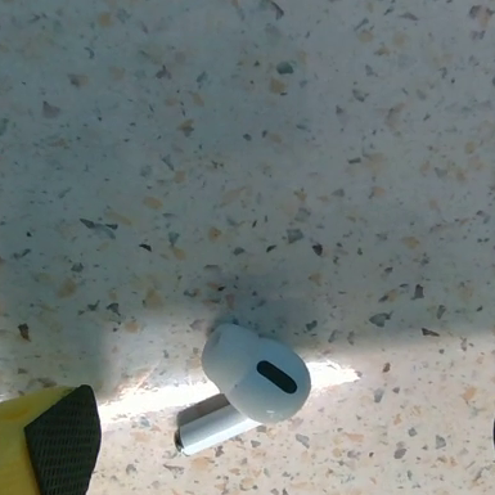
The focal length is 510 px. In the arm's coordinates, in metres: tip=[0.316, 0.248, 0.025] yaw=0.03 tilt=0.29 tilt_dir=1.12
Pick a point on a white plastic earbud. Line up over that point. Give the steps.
White plastic earbud: pixel (262, 378)
Where the gripper would land: (292, 401)
Offset right in the image ~ -0.006 m
Offset up in the image ~ 0.005 m
Image right, in the arm's axes = (cos(yaw), sin(yaw)) = (cos(0.03), sin(0.03)) = (1.000, 0.030)
Image up, in the arm's axes = (-sin(yaw), cos(yaw)) = (-0.030, 1.000)
Move = offset right * image right + offset up * image up = -0.006 * (1.000, 0.030) + 0.005 * (-0.030, 1.000) = (-0.006, 0.005) m
Goal = tip + move = (0.316, 0.248) + (-0.006, 0.005) = (0.310, 0.253) m
Distance to move = sqrt((-0.006)**2 + 0.005**2) = 0.008 m
Already lined up (within 0.02 m)? 0.008 < 0.02, so yes
